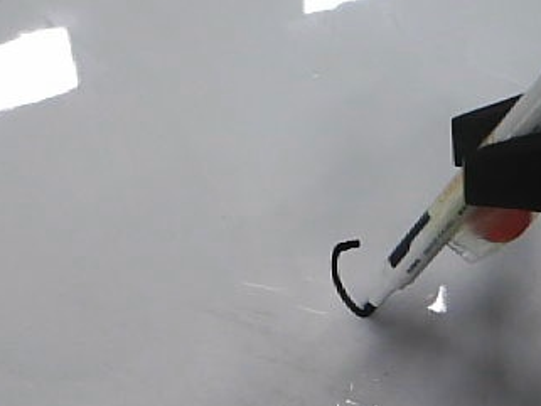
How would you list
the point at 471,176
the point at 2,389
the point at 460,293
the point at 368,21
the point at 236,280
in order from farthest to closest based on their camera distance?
the point at 368,21, the point at 460,293, the point at 236,280, the point at 471,176, the point at 2,389

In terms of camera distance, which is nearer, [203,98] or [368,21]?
[203,98]

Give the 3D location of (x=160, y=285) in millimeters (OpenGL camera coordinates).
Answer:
(-40, -30, -306)

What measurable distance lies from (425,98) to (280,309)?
0.498 ft

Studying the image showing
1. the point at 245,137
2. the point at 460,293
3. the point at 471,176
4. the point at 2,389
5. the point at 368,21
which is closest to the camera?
the point at 2,389

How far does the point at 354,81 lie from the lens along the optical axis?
396 millimetres

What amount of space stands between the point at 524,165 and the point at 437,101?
14.8 cm

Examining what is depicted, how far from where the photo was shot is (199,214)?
1.066ft

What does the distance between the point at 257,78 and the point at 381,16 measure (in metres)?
0.095

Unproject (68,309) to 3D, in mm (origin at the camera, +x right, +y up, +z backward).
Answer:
(-68, -36, -286)

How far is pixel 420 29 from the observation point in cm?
43.7

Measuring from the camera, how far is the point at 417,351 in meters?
0.356

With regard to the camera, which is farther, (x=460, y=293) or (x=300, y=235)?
(x=460, y=293)

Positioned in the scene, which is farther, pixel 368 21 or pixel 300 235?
pixel 368 21

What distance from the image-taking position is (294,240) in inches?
13.53

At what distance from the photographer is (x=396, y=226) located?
0.377 m

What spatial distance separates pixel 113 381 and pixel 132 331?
0.019 metres

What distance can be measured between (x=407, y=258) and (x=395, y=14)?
0.492 feet

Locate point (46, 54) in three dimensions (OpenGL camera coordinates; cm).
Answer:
(-8.1, 5.4, -31.7)

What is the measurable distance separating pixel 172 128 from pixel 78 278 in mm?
74

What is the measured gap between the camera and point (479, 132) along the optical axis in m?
0.323

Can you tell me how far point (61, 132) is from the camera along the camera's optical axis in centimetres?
30.8

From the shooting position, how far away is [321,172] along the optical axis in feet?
1.197
